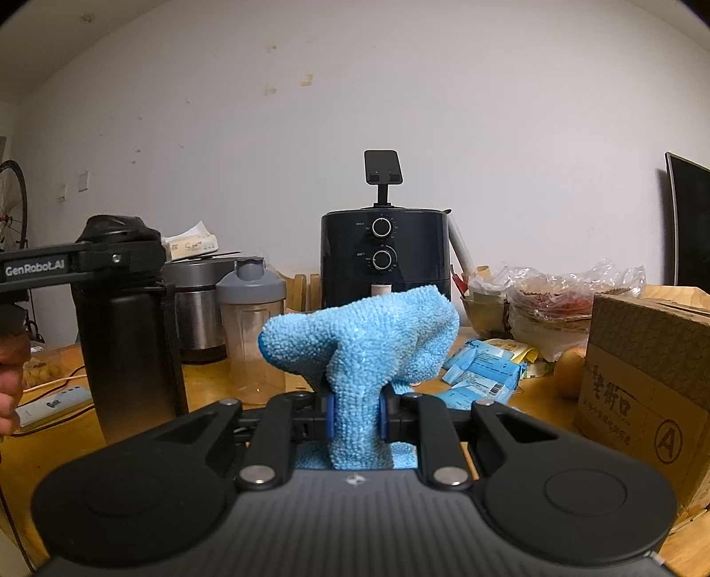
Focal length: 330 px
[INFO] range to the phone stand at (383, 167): 590 millimetres
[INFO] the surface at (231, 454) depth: 74 millimetres
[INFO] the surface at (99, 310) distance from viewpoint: 157 millimetres
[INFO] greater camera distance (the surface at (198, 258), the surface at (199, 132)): the surface at (199, 132)
